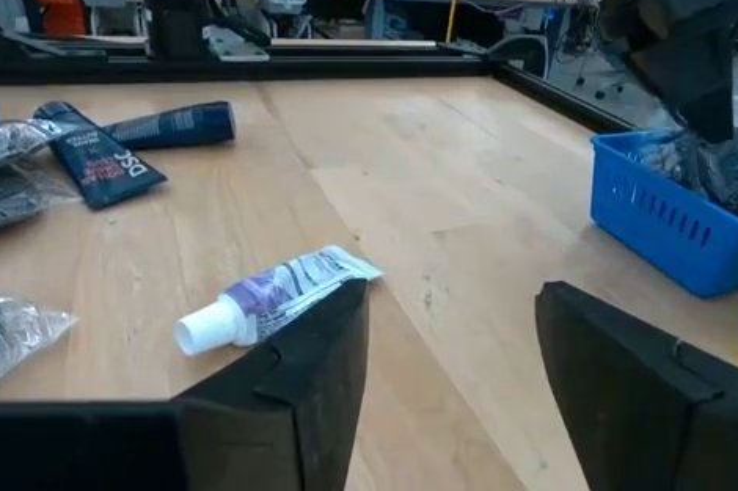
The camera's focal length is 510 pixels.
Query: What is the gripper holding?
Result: The gripper is open and isn't holding anything.
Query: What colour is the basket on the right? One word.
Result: Blue
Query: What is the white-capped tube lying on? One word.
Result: Table
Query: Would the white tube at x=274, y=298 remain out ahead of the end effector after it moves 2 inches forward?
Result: Yep.
